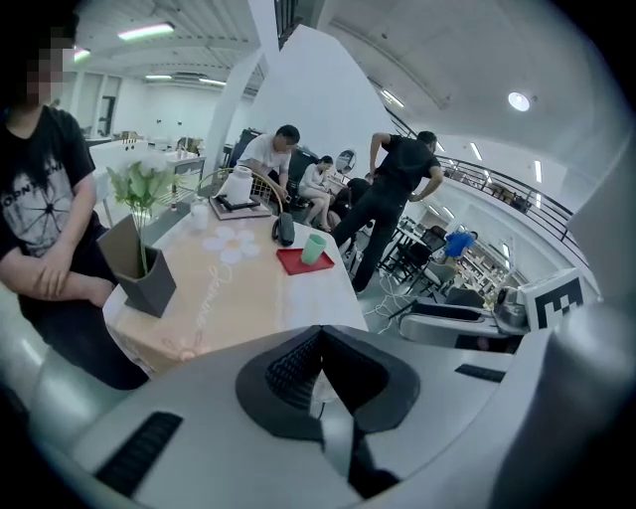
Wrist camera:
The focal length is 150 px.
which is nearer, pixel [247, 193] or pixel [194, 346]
Pixel [194, 346]
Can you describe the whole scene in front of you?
My gripper is facing a table with a light, flower-patterned cloth, which holds a plant in a dark angular pot, a green cup on a red tray and a few other items. A person in a black T-shirt is on the left, and other people are sitting or standing behind the table. The room is large and white, with ceiling lights and an upper level with a railing.
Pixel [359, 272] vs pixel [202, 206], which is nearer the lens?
Pixel [202, 206]
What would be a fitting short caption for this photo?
Gripper facing a table in a busy workspace
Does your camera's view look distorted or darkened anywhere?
Yes, the wide-angle view bends straight lines and the corners are dark.
